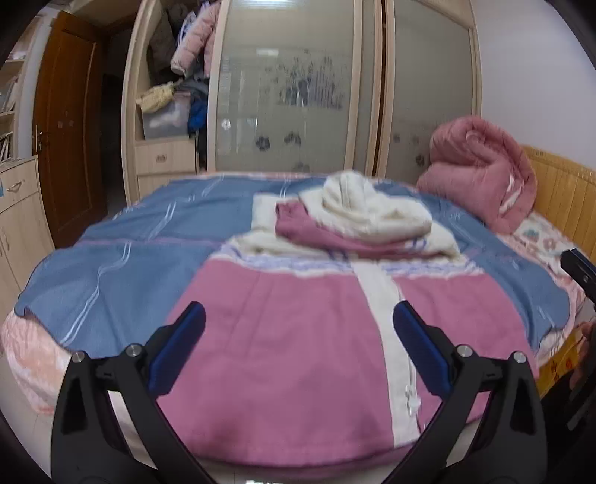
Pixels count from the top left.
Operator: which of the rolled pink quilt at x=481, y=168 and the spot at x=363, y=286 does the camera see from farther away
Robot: the rolled pink quilt at x=481, y=168
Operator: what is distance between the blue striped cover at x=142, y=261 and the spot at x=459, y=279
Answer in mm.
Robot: 574 mm
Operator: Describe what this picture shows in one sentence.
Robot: Two dark gripper arms with blue pads reach toward a bed with a pink and white garment spread over blue bedding, in a bedroom with a frosted-glass wardrobe behind.
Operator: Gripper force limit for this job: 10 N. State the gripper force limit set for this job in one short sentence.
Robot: The gripper force limit is 10 N.
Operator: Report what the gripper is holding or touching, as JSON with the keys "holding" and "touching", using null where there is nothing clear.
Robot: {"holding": null, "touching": null}
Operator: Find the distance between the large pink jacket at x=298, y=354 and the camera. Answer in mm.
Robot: 214 mm
